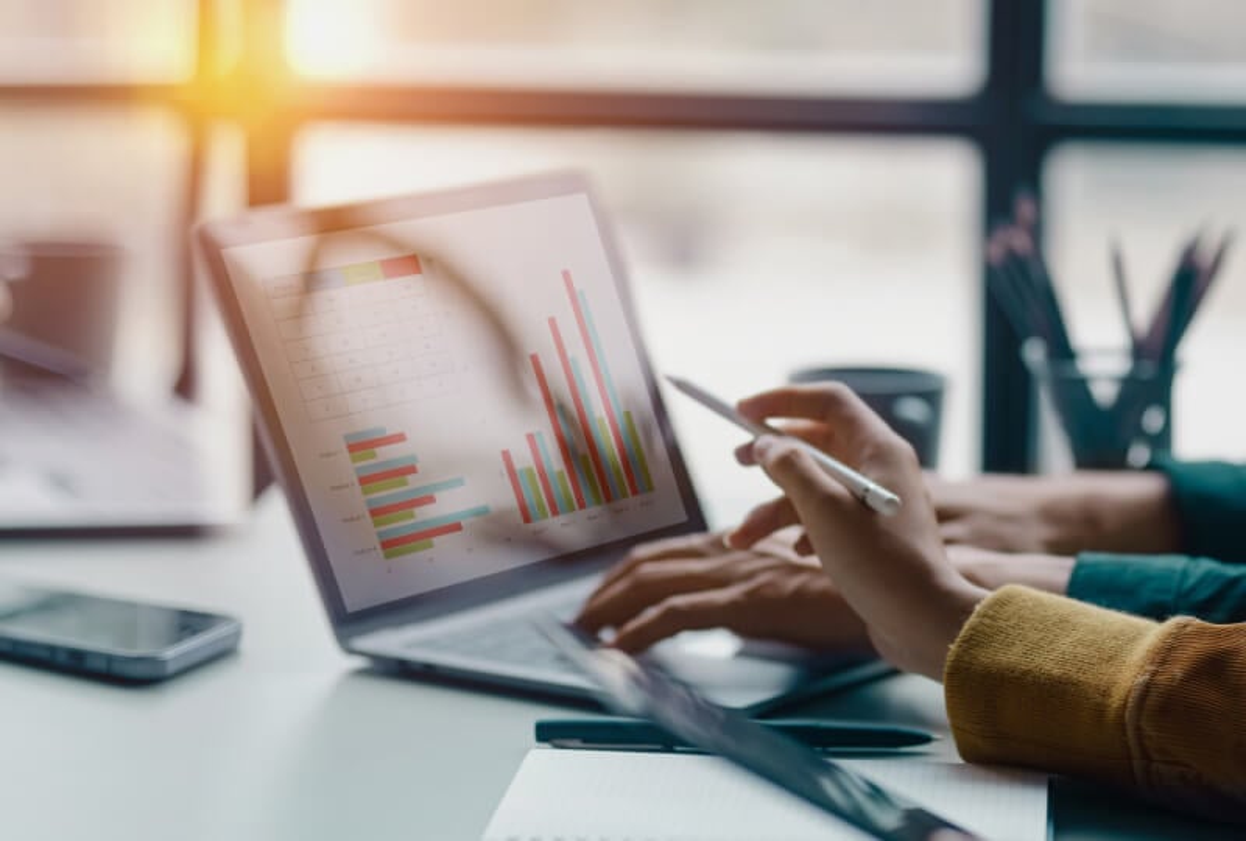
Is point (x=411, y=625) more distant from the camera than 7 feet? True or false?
False.
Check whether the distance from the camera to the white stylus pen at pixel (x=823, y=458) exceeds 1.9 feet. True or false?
True.
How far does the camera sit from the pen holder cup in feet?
Depth: 4.5 feet.
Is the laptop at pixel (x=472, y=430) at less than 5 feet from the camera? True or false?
True.
